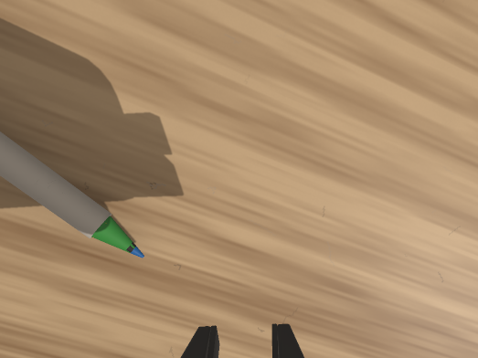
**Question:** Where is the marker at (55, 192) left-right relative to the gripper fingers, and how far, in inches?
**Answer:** Left 3.3 inches.

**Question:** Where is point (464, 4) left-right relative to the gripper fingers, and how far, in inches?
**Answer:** Right 3.8 inches.

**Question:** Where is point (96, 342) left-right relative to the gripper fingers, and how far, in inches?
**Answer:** Left 3.4 inches.

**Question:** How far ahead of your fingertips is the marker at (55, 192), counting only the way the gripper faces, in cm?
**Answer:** 5.6 centimeters.

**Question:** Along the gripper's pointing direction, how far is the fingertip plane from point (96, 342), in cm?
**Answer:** 3.8 centimeters.

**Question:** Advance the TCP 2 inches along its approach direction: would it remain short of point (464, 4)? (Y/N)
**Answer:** Y.

